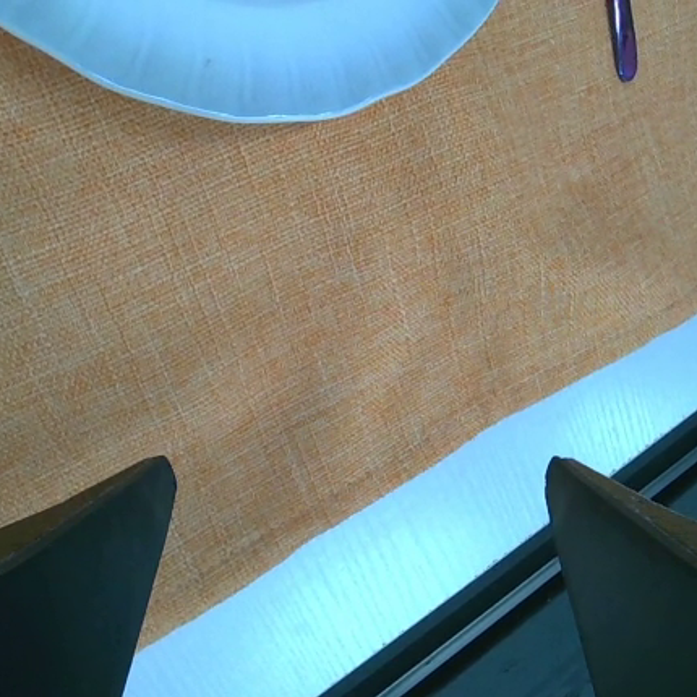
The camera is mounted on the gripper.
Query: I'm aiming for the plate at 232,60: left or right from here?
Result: Left
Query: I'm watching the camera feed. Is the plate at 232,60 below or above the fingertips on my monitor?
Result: Above
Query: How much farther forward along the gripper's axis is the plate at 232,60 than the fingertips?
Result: About 9.7 centimeters
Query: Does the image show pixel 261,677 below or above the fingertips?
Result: Below
